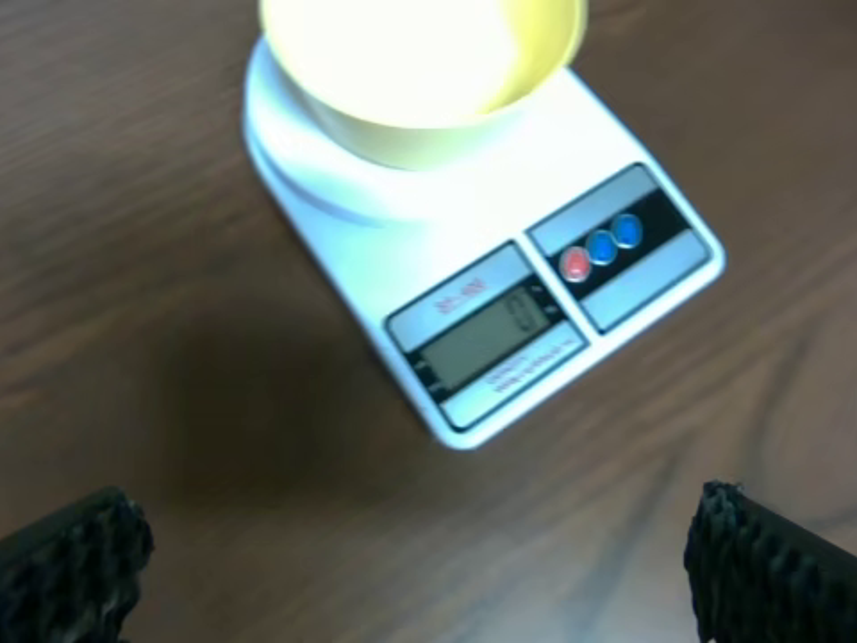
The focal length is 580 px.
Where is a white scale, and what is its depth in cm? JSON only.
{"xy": [507, 259], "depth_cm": 24.5}
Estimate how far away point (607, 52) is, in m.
0.311
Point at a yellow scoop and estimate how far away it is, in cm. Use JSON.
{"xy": [415, 70], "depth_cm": 24.7}
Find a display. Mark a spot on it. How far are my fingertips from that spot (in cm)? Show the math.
Where the fingertips would meet: pixel (415, 526), depth ≈ 9.5 cm
Display: pixel (511, 320), depth ≈ 23.9 cm
Ahead = object depth - fingertip depth = 23.9 - 9.5 = 14.4 cm
Right of the fingertips ≈ 3.8 cm
Down from the fingertips ≈ -3.4 cm
Total distance = √(ahead² + right² + down²) = √(14.4² + 3.8² + (-3.4)²) = 15.3 cm
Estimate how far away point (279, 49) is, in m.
0.204
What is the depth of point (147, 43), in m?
0.309
